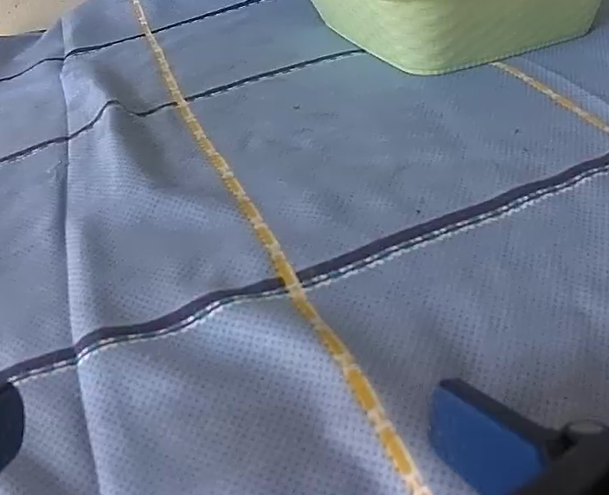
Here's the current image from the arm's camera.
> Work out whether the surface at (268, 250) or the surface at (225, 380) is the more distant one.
The surface at (268, 250)
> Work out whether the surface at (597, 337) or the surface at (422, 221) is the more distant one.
The surface at (422, 221)
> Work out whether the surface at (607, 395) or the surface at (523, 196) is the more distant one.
The surface at (523, 196)
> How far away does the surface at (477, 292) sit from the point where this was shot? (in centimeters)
Roughly 20.0 centimeters
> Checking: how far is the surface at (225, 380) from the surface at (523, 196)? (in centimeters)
Roughly 12.8 centimeters
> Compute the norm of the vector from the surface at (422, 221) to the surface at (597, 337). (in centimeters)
Roughly 7.6 centimeters
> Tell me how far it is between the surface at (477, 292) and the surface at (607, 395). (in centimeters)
Roughly 5.4 centimeters
